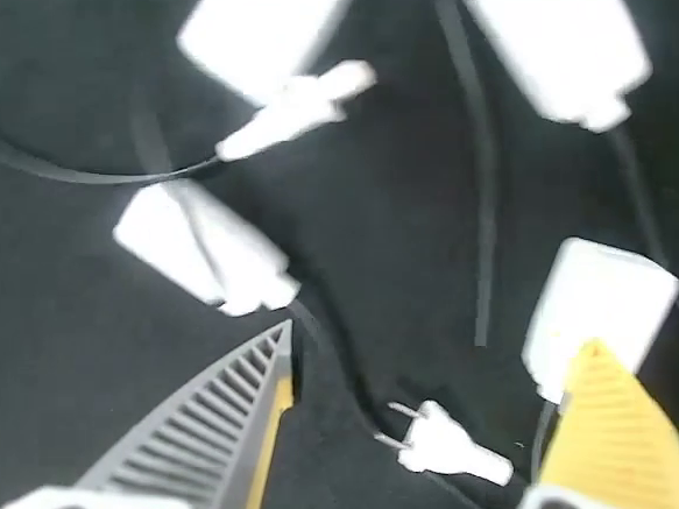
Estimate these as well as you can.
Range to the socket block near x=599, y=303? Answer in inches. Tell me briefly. Depth: 6.5 inches.
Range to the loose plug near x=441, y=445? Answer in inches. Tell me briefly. Depth: 7.6 inches.
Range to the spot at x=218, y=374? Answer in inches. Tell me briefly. Depth: 4.0 inches.
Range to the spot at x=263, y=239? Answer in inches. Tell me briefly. Depth: 7.4 inches.
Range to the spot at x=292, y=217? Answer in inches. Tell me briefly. Depth: 7.4 inches.
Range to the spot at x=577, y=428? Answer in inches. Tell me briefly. Depth: 3.5 inches.
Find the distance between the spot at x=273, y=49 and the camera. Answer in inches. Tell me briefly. Somewhere near 6.1 inches.
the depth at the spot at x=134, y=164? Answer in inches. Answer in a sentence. Its depth is about 7.4 inches.
